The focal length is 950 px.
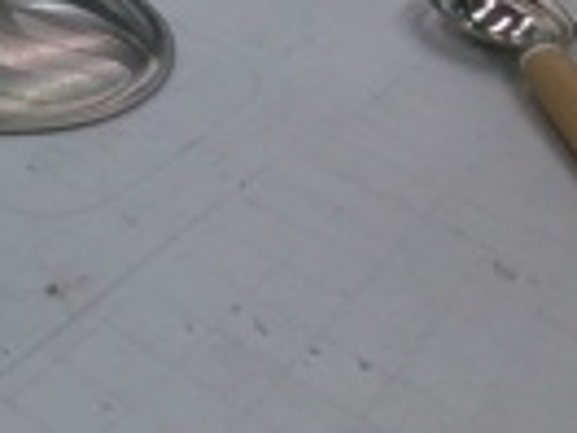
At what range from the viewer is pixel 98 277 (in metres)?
0.278

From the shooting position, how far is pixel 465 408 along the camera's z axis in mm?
274

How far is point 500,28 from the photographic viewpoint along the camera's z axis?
0.474 metres

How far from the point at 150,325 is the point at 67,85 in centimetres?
12.6

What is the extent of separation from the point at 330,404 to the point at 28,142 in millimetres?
146

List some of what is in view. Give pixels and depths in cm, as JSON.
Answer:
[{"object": "scoop", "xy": [574, 111], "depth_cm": 40.8}]

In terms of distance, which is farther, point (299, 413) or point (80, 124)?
point (80, 124)

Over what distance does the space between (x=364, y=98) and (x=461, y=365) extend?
16.2cm

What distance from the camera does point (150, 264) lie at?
290 millimetres

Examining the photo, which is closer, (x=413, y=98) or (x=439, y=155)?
(x=439, y=155)

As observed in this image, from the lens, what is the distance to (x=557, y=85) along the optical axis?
16.56 inches

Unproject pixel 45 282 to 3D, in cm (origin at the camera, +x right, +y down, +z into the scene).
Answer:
(-7.1, 1.9, 27.1)

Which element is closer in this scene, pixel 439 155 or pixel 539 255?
pixel 539 255

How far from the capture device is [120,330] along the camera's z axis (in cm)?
26.2

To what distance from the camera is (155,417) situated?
0.239 m

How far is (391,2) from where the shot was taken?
20.07 inches

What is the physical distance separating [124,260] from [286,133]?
0.366 ft

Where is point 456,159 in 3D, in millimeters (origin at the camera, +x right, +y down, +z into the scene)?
(65, -22, 395)
